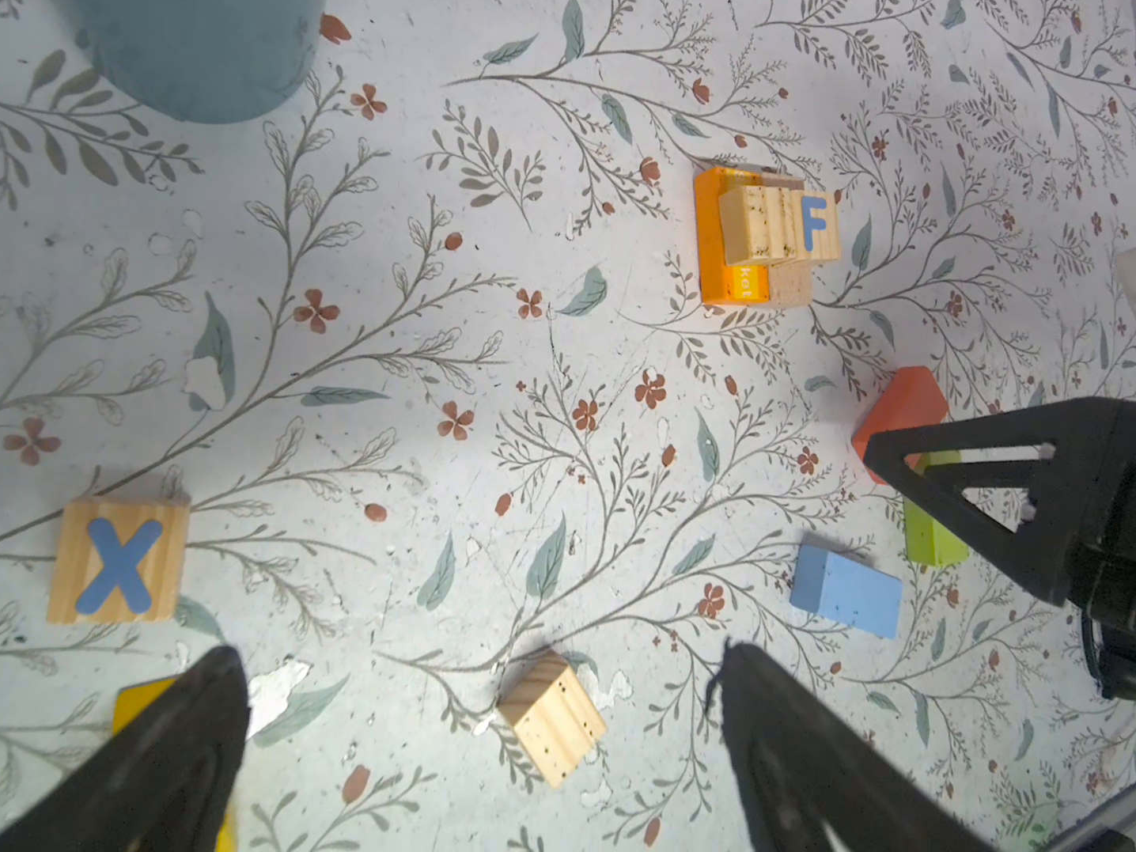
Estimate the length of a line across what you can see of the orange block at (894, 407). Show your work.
Physical size ≈ 4.8 cm
Edges: (861, 423), (938, 387)
Size in pixels = √((938 − 861)² + (423 − 387)²) = 85 px
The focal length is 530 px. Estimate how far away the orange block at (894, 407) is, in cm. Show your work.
Depth = focal length × physical size / size in pixels = 530 × 4.8 / 85 = 29.9 cm
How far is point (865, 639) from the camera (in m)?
0.288
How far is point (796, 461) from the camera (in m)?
0.275
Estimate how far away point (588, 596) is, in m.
0.222
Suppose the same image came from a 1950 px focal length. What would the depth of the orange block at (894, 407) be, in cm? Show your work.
Depth = focal length × physical size / size in pixels = 1950 × 4.8 / 85 = 110.1 cm
